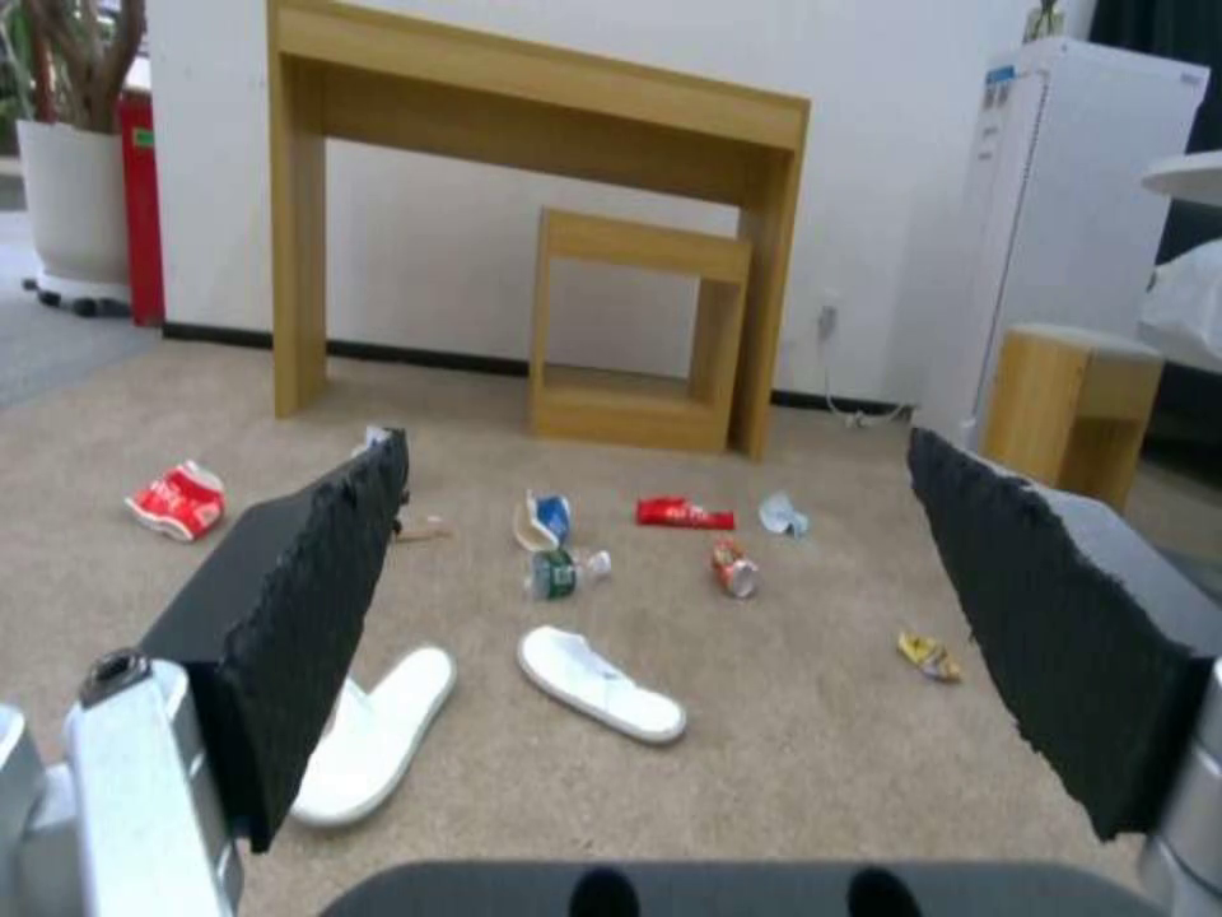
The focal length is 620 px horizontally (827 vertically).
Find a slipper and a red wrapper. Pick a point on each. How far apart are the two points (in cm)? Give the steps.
Slipper: pixel (558, 660), depth ≈ 89.5 cm
Red wrapper: pixel (660, 511), depth ≈ 137.1 cm
Difference across the image ≈ 22.4 cm
Depth difference = 137.1 - 89.5 = 47.6 cm
Distance = sqrt(difference across the image^2 + depth difference^2) = sqrt(22.4^2 + 47.6^2) = 52.6 cm
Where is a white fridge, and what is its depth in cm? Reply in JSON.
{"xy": [1058, 233], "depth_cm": 191.7}
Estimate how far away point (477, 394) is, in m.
2.054
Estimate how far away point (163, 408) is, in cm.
156.2
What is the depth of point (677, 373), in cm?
240.6
